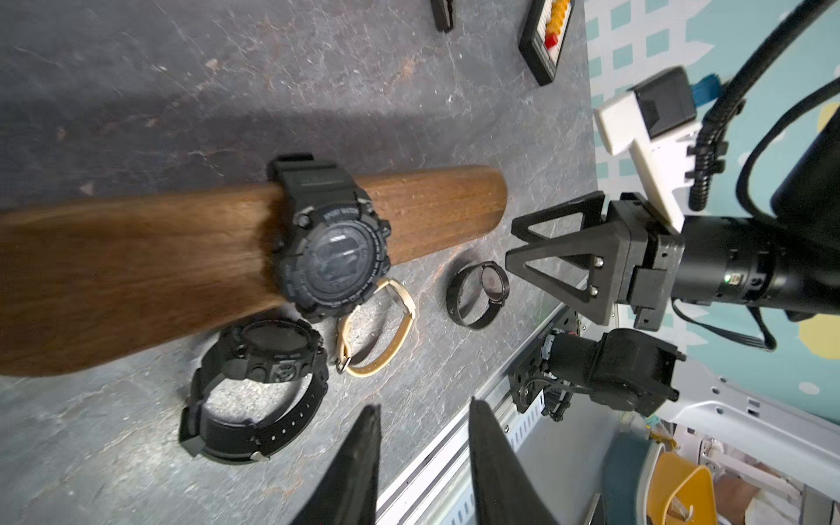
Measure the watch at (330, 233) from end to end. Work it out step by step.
Real span ~ 6.6 cm
Endpoints: (327, 161), (335, 316)
Apparent span = sqrt((335 - 327)**2 + (316 - 161)**2) = 155 px
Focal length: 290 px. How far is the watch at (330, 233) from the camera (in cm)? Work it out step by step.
Depth = focal length * real span / apparent span = 290 * 6.6 / 155 = 12.3 cm
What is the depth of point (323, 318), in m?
0.13
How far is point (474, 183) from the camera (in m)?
0.20
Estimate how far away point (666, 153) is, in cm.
18.8
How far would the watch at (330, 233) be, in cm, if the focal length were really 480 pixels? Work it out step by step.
Depth = focal length * real span / apparent span = 480 * 6.6 / 155 = 20.4 cm
